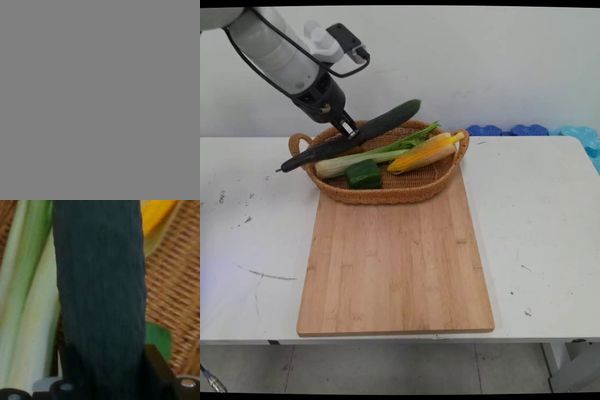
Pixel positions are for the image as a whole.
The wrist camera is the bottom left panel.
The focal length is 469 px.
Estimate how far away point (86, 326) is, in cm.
17.8
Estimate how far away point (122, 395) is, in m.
0.181
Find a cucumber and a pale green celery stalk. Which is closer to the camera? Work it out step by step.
Cucumber: at (99, 271), depth ≈ 17.1 cm
Pale green celery stalk: at (26, 319), depth ≈ 32.6 cm
Comparison: 17.1 < 32.6
Closer: cucumber
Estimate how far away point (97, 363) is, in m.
0.179
